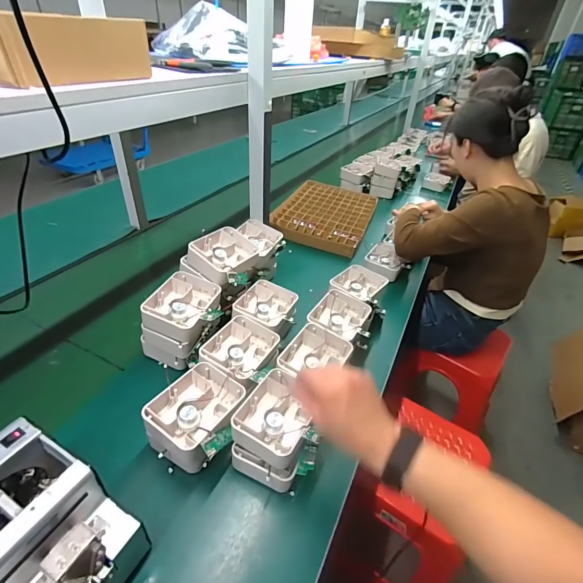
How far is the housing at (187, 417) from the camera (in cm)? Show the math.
Opposite edges: (219, 369), (160, 456)
Actual size ≈ 16.3 cm
Apparent size = √((219 - 160)² + (456 - 369)²) = 105 px
Focal length ≈ 340 px
Depth = focal length · actual size / apparent size = 340 · 16.3 / 105 = 52.8 cm
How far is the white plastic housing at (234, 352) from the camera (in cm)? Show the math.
Opposite edges: (215, 333), (269, 362)
Actual size ≈ 10.9 cm
Apparent size = √((269 - 215)² + (362 - 333)²) = 61 px
Depth = focal length · actual size / apparent size = 340 · 10.9 / 61 = 60.8 cm
